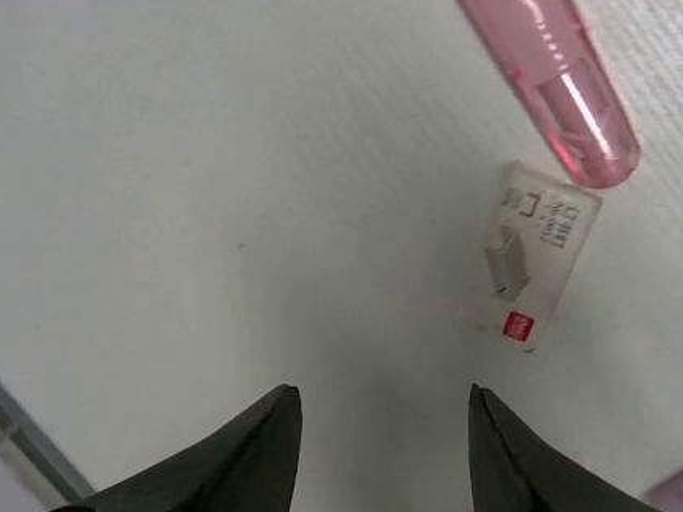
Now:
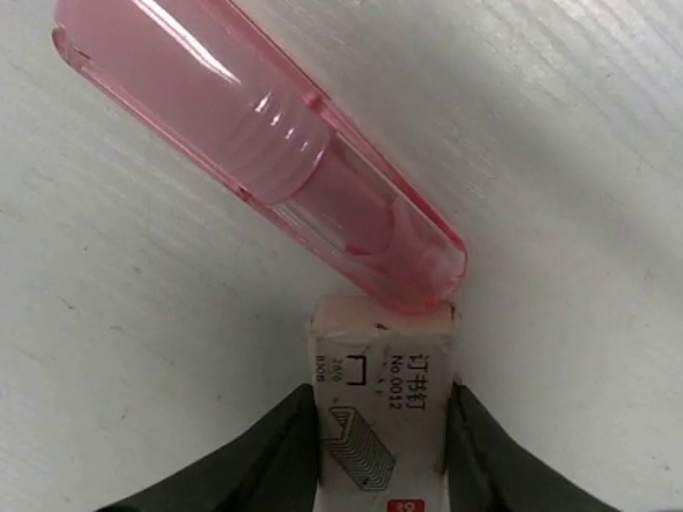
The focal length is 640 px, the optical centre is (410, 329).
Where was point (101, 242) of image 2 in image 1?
[402, 92]
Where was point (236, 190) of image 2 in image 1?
[506, 75]
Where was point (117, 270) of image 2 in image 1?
[404, 113]
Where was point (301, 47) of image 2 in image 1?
out of view
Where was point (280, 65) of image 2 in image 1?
[565, 3]
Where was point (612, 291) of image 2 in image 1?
out of view
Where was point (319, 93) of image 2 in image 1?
[583, 25]
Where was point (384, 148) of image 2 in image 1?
[607, 75]
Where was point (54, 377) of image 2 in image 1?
[330, 178]
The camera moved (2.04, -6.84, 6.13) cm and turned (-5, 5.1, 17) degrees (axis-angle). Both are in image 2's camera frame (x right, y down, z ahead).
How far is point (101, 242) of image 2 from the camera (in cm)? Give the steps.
Match in image 1: (402, 92)
Lens distortion: small
Without the rotation = (402, 92) rotated by (5, -5.1, -17) degrees = (263, 46)
Parallax in y = 46 - 242 = -196 px
Pixels from centre = 46 - 329 = -283 px
Depth = (focal length * move down - pixels from centre * move ahead) / parallax = (640 * (-6.84) - (-283) * 6.13) / (-196) = (-4377.6 - (-1734.79)) / (-196) = -2642.81 / (-196) = 13.5 cm
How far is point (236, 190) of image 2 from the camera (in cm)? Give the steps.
Match in image 1: (506, 75)
Lens distortion: small
Without the rotation = (506, 75) rotated by (5, -5.1, -17) degrees = (362, 0)
Parallax in y = 0 - 190 = -190 px
Pixels from centre = 0 - 329 = -329 px
Depth = (focal length * move down - pixels from centre * move ahead) / parallax = (640 * (-6.84) - (-329) * 6.13) / (-190) = (-4377.6 - (-2016.77)) / (-190) = -2360.83 / (-190) = 12.4 cm
